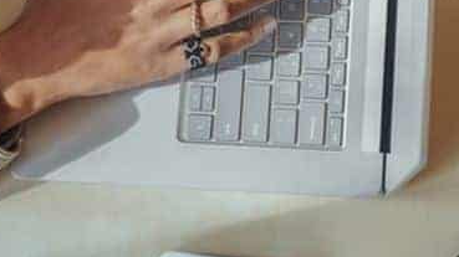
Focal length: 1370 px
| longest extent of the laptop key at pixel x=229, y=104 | 1.8 in |
